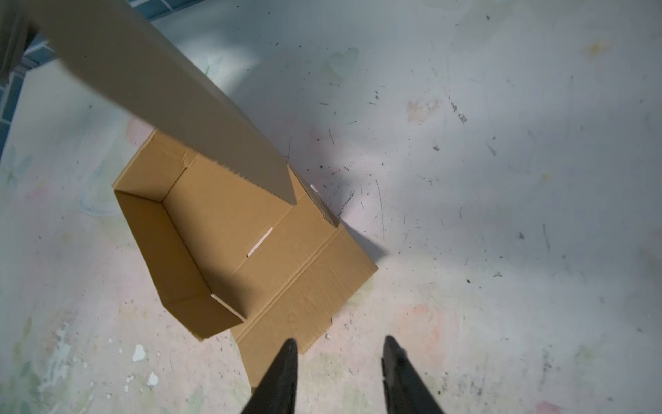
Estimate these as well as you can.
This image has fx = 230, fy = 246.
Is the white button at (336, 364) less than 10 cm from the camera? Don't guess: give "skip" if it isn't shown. skip
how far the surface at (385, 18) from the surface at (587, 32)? 17.1 cm
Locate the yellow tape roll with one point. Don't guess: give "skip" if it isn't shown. skip
